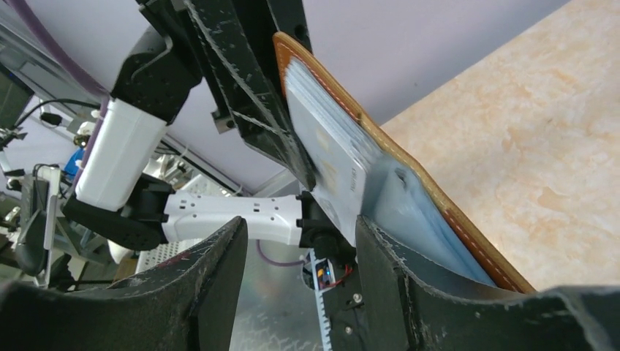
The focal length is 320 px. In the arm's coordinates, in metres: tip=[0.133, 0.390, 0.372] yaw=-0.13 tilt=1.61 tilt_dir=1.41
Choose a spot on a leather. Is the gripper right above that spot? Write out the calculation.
Leather: pixel (493, 262)
Going straight down, the gripper lands: below the image
Offset right in the image ≈ 0.069 m
Offset up in the image ≈ -0.037 m, after correcting for the viewing angle (in raw pixels, the point is above the landing spot)
Image right, in the arm's axes = (cos(yaw), sin(yaw)) = (cos(-0.13), sin(-0.13)) = (0.992, -0.130)
Image up, in the arm's axes = (-sin(yaw), cos(yaw)) = (0.130, 0.992)
Move = offset right * image right + offset up * image up = 0.069 * (0.992, -0.130) + (-0.037) * (0.130, 0.992) = (0.064, -0.046) m
New position = tip + move = (0.133, 0.390) + (0.064, -0.046) = (0.197, 0.344) m
Length of the move = sqrt(0.064^2 + (-0.046)^2) = 0.079 m
Lined up (within 0.02 m)? 0.079 >= 0.02, so no
